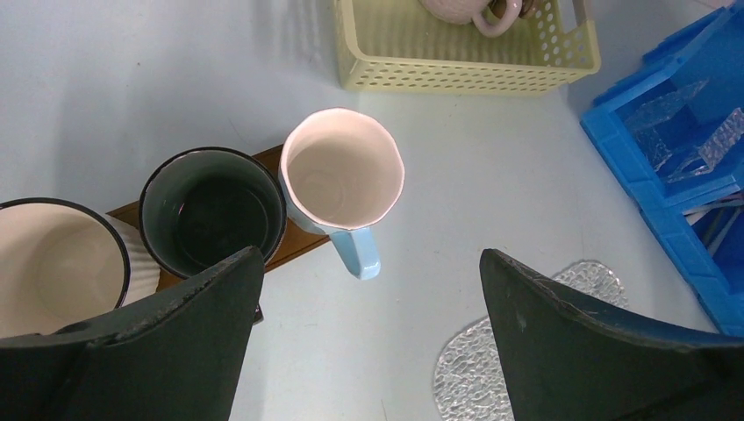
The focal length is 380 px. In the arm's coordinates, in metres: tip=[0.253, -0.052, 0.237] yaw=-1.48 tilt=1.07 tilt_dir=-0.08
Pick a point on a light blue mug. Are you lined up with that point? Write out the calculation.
Light blue mug: at (342, 171)
Spot straight below the gripper: (300, 269)
Gap right in the picture ≈ 0.027 m
Gap up in the picture ≈ 0.085 m
Picture right, in the arm's axes = (cos(yaw), sin(yaw)) = (cos(-1.48), sin(-1.48)) = (0.091, -0.996)
Picture up, in the arm's axes = (-sin(yaw), cos(yaw)) = (0.996, 0.091)
Move = gap right × picture right + gap up × picture up = 0.027 × (0.091, -0.996) + 0.085 × (0.996, 0.091) = (0.087, -0.019) m
Target = tip + move = (0.253, -0.052) + (0.087, -0.019) = (0.340, -0.071) m
Length of the move = √(0.087² + (-0.019)²) = 0.089 m
Lined up (within 0.02 m)? 0.089 ≥ 0.02, so no
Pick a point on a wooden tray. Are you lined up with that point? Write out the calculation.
Wooden tray: at (301, 241)
Spot straight below the gripper: (300, 269)
Gap right in the picture ≈ -0.004 m
Gap up in the picture ≈ 0.024 m
Picture right, in the arm's axes = (cos(yaw), sin(yaw)) = (cos(-1.48), sin(-1.48)) = (0.091, -0.996)
Picture up, in the arm's axes = (-sin(yaw), cos(yaw)) = (0.996, 0.091)
Move = gap right × picture right + gap up × picture up = -0.004 × (0.091, -0.996) + 0.024 × (0.996, 0.091) = (0.024, 0.006) m
Target = tip + move = (0.253, -0.052) + (0.024, 0.006) = (0.277, -0.046) m
Length of the move = √(0.024² + 0.006²) = 0.025 m
Lined up (within 0.02 m)? 0.025 ≥ 0.02, so no
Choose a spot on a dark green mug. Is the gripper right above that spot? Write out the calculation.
Dark green mug: at (212, 206)
Spot straight below the gripper: (300, 269)
Gap right in the picture ≈ -0.080 m
Gap up in the picture ≈ 0.050 m
Picture right, in the arm's axes = (cos(yaw), sin(yaw)) = (cos(-1.48), sin(-1.48)) = (0.091, -0.996)
Picture up, in the arm's axes = (-sin(yaw), cos(yaw)) = (0.996, 0.091)
Move = gap right × picture right + gap up × picture up = -0.080 × (0.091, -0.996) + 0.050 × (0.996, 0.091) = (0.043, 0.084) m
Target = tip + move = (0.253, -0.052) + (0.043, 0.084) = (0.296, 0.032) m
Length of the move = √(0.043² + 0.084²) = 0.094 m
Lined up (within 0.02 m)? 0.094 ≥ 0.02, so no
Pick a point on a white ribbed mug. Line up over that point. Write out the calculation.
White ribbed mug: at (78, 267)
Spot straight below the gripper: (300, 269)
Gap right in the picture ≈ -0.173 m
Gap up in the picture ≈ 0.000 m
Picture right, in the arm's axes = (cos(yaw), sin(yaw)) = (cos(-1.48), sin(-1.48)) = (0.091, -0.996)
Picture up, in the arm's axes = (-sin(yaw), cos(yaw)) = (0.996, 0.091)
Move = gap right × picture right + gap up × picture up = -0.173 × (0.091, -0.996) + 0.000 × (0.996, 0.091) = (-0.016, 0.172) m
Target = tip + move = (0.253, -0.052) + (-0.016, 0.172) = (0.237, 0.120) m
Length of the move = √((-0.016)² + 0.172²) = 0.173 m
Lined up before the move (within 0.02 m)? 0.173 ≥ 0.02, so no
